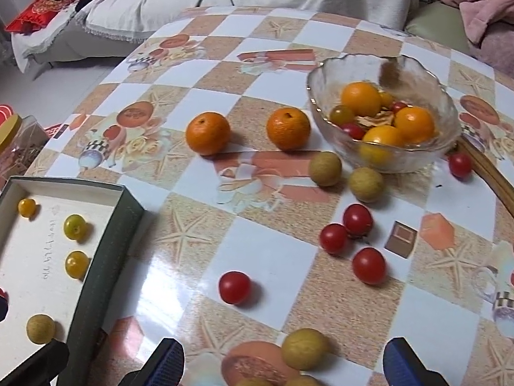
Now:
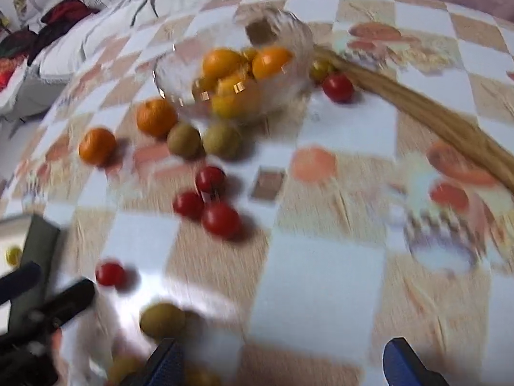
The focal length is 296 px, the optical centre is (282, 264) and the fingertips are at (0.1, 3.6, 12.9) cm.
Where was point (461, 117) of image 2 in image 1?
out of view
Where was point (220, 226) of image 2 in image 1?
[369, 270]
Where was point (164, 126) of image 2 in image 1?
[300, 142]
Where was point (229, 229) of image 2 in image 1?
[377, 275]
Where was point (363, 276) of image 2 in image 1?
[464, 334]
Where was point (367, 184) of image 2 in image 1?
[474, 260]
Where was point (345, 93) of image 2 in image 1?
[464, 172]
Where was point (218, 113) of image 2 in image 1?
[370, 157]
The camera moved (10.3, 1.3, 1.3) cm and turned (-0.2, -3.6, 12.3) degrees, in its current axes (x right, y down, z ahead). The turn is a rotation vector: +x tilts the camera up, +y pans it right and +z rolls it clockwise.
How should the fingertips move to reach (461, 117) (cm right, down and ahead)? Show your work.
Match in image 1: out of view, so can't triangulate
Depth: about 17.3 cm
Right of the camera: about 13.5 cm
Down from the camera: about -11.1 cm
Offset = (right, down, depth) - fingertips = (13.5, -11.1, 17.3) - (0.1, 3.6, 12.9) = (13.4, -14.7, 4.4) cm
If I closed now, would that point be between the fingertips? no
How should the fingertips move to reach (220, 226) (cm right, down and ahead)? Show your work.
Match in image 1: (369, 270)
Lens distortion: small
With the camera's turn undone = (369, 270) rotated by (0.2, 3.6, -12.3) degrees = (389, 248)
Shift in x = 389 - 220 = 169 px
Pixels from centre = 389 - 282 = 107 px
Depth = (focal length * move right - pixels from centre * move ahead) / shift = (296 * 10.3 - 107 * 1.3) / 169 = (3048.8 - 139.1) / 169 = 2909.7 / 169 = 17.2 cm
Right of the camera = (x - centre x) * depth / focal length = (220 - 282) * 17.2 / 296 = -3.6 cm
Down from the camera = (y - centre y) * depth / focal length = (226 - 264) * 17.2 / 296 = -2.2 cm
Offset = (right, down, depth) - fingertips = (-3.6, -2.2, 17.2) - (0.1, 3.6, 12.9) = (-3.7, -5.8, 4.3) cm
If I closed now, would that point be between the fingertips? no
